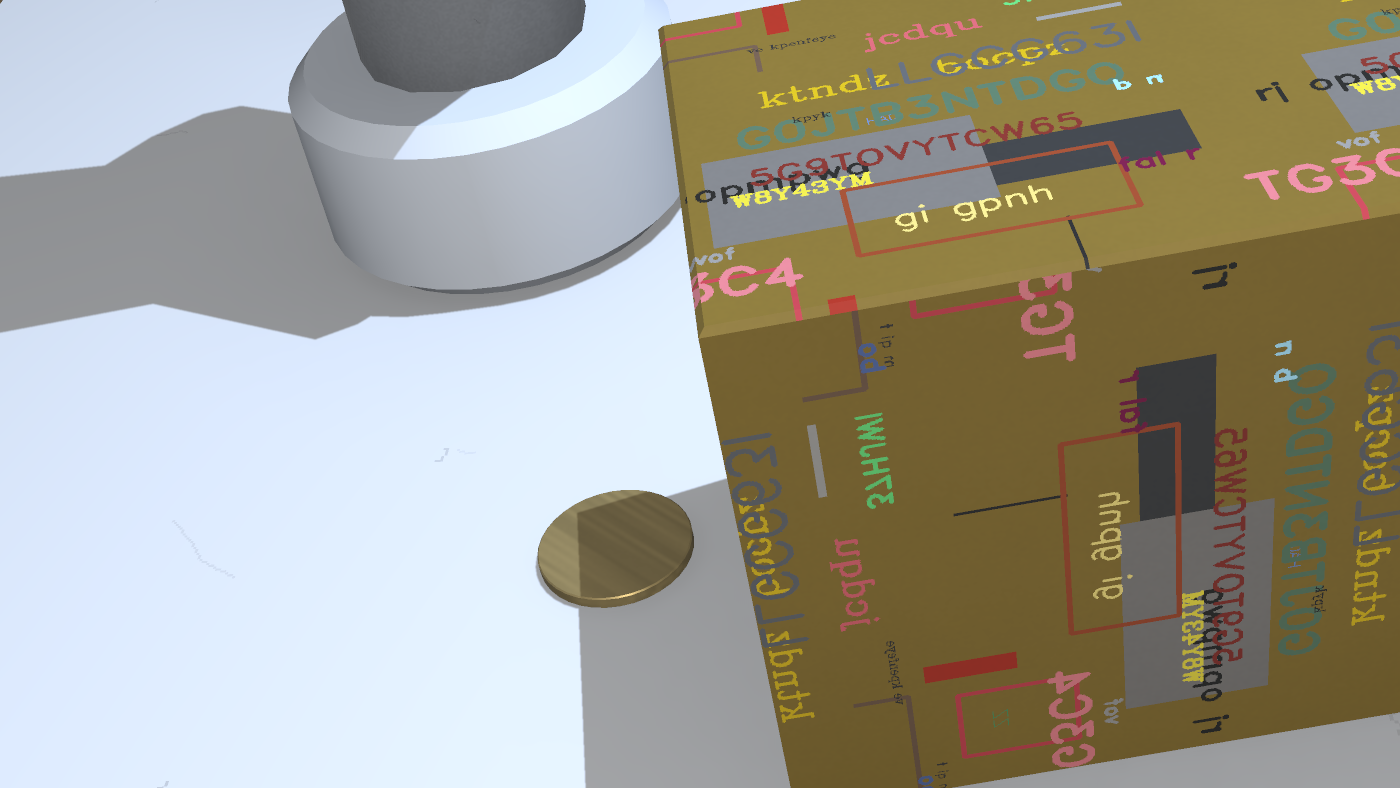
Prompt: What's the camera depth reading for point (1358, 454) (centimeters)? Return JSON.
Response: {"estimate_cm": 20.5}

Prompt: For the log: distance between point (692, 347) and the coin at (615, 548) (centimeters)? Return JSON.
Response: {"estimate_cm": 5.0}

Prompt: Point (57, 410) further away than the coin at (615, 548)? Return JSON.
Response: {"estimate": true}

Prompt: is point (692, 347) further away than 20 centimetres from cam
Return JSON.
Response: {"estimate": true}

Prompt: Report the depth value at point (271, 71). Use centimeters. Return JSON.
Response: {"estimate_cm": 41.8}

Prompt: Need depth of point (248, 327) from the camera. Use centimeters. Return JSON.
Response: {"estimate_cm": 34.1}

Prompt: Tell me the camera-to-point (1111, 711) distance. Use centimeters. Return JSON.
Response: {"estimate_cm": 22.8}

